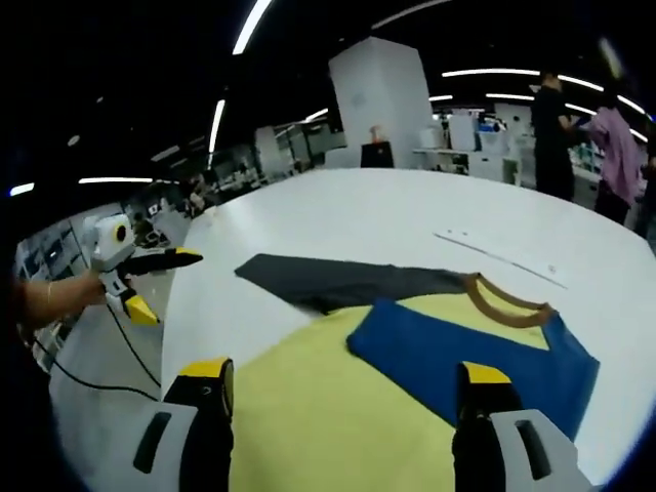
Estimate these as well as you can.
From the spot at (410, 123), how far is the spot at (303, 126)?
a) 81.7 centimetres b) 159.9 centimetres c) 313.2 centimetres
c
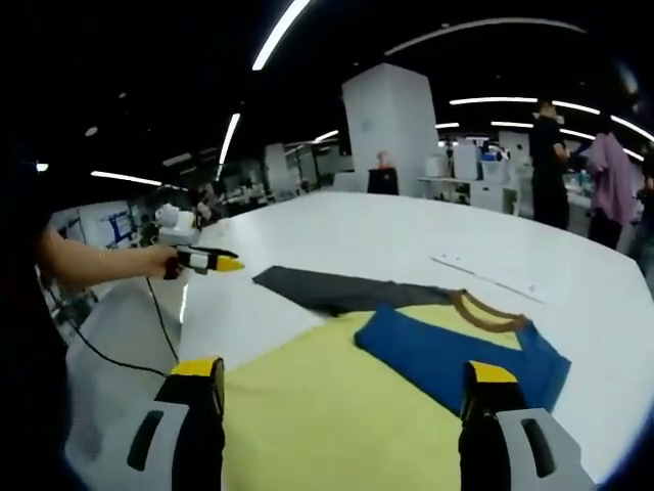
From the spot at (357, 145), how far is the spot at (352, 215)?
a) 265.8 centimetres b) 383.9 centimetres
a
